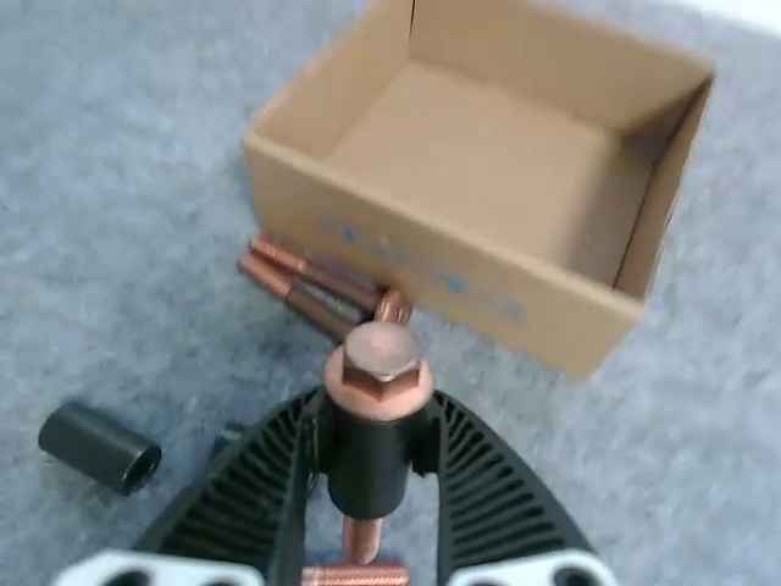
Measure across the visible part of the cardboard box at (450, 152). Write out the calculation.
True size ~ 15.8 cm
Edges: (277, 96), (668, 224)
Size in the image = sqrt((668 - 277)**2 + (224 - 96)**2) = 411 px
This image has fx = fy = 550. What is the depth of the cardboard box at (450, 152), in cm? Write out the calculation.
Distance from the camera = focal length * true size / size in the image = 550 * 15.8 / 411 = 21.1 cm
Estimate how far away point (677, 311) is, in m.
0.24
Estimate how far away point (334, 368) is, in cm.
11.2
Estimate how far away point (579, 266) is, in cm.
24.7
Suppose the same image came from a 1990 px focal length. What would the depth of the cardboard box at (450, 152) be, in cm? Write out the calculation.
Distance from the camera = focal length * true size / size in the image = 1990 * 15.8 / 411 = 76.5 cm
